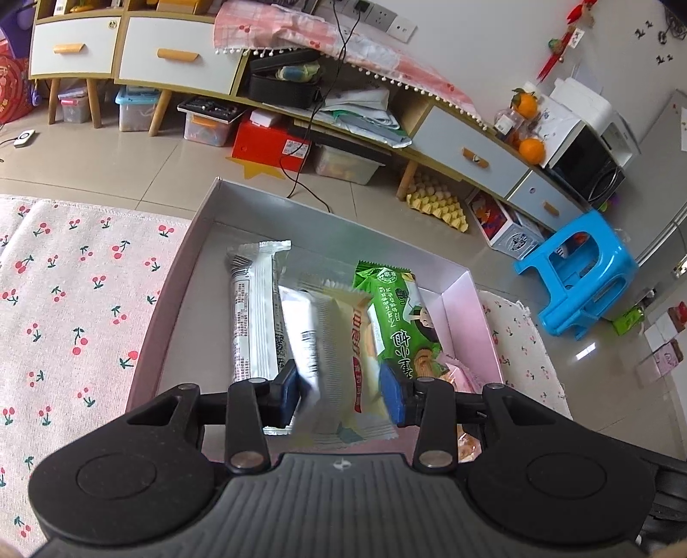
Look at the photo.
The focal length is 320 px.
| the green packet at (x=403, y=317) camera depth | 21.8 cm |
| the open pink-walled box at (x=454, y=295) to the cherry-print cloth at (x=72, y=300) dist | 33.3 cm |
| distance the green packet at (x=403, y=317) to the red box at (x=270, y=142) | 81.7 cm |
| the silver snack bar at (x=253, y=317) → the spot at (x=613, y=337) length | 224.4 cm |
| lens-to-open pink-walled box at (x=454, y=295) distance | 31.1 cm |
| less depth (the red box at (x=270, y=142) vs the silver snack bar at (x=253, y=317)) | the silver snack bar |
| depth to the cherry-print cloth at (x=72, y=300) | 15.9 cm |
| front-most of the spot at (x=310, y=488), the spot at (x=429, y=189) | the spot at (x=310, y=488) |
